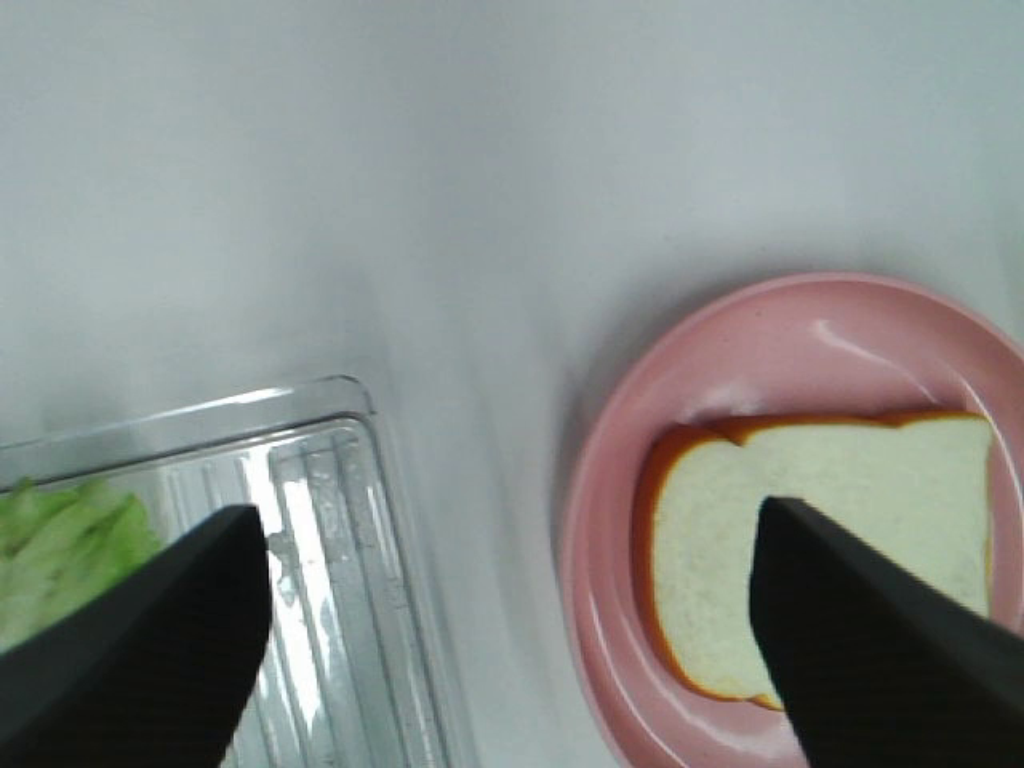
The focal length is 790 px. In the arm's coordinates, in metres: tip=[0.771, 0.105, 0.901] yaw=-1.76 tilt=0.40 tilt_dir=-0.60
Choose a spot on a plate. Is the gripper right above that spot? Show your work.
Plate: pixel (823, 343)
Spot straight below the gripper: (422, 436)
Offset right in the picture ≈ 0.150 m
Offset up in the picture ≈ 0.036 m
Picture right, in the arm's axes = (cos(yaw), sin(yaw)) = (cos(-1.76), sin(-1.76)) = (-0.188, -0.982)
Picture up, in the arm's axes = (-sin(yaw), cos(yaw)) = (0.982, -0.188)
Move = offset right × picture right + offset up × picture up = 0.150 × (-0.188, -0.982) + 0.036 × (0.982, -0.188) = (0.007, -0.154) m
New position = tip + move = (0.771, 0.105) + (0.007, -0.154) = (0.778, -0.049) m
Distance to move = √(0.007² + (-0.154)²) = 0.154 m
Lined up (within 0.02 m)? 0.154 ≥ 0.02, so no
